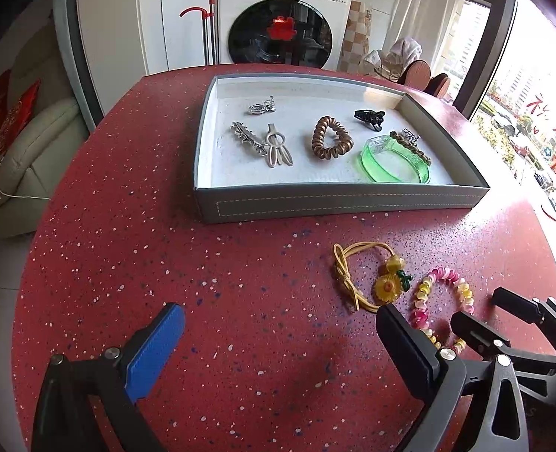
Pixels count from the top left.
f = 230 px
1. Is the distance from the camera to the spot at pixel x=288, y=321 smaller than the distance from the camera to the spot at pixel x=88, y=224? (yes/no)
Yes
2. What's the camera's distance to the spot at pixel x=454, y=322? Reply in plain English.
Approximately 12.0 centimetres.
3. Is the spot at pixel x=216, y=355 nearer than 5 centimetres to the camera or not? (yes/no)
No
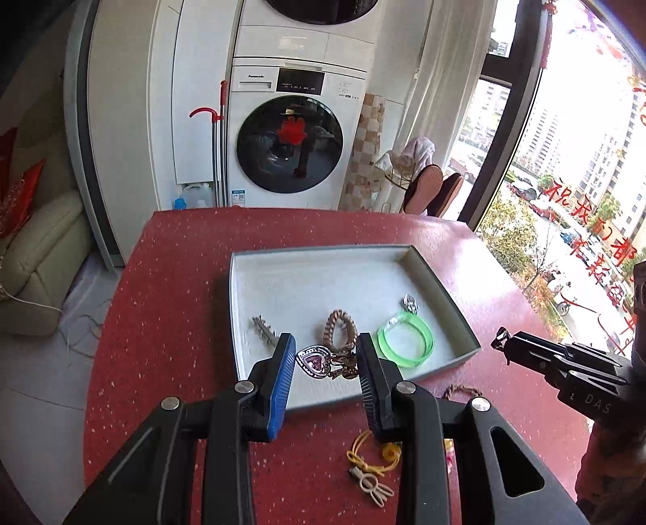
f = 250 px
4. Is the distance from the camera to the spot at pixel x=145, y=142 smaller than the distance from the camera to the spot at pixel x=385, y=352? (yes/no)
No
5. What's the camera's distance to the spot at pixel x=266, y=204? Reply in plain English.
Approximately 122.8 centimetres.
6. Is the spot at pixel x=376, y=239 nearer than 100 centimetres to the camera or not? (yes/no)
Yes
